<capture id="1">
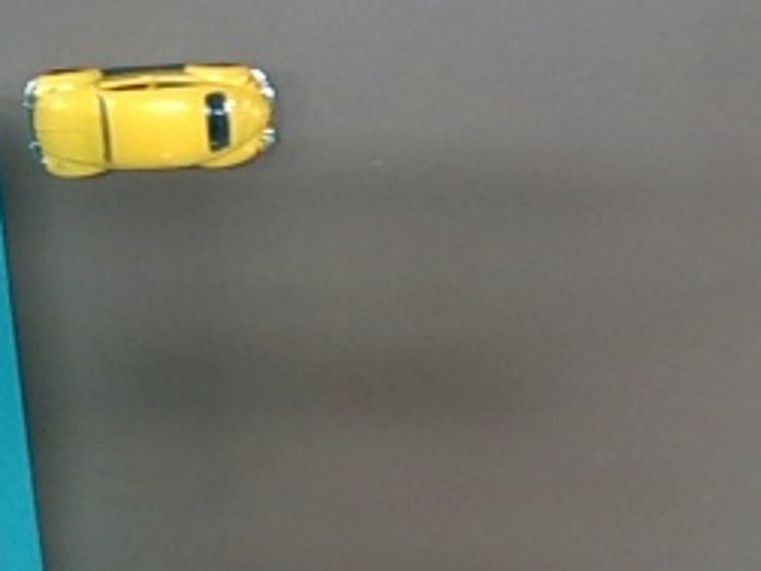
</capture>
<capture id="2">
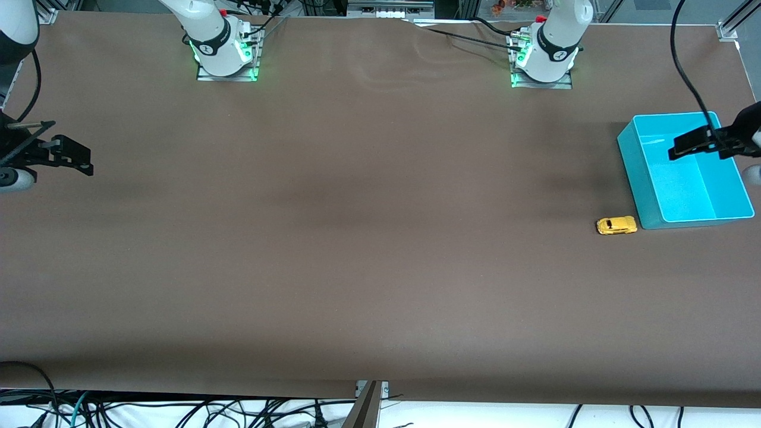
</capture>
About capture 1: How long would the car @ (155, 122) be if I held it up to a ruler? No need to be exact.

Approx. 108 mm.

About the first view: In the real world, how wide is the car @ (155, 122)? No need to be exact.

Approx. 45 mm.

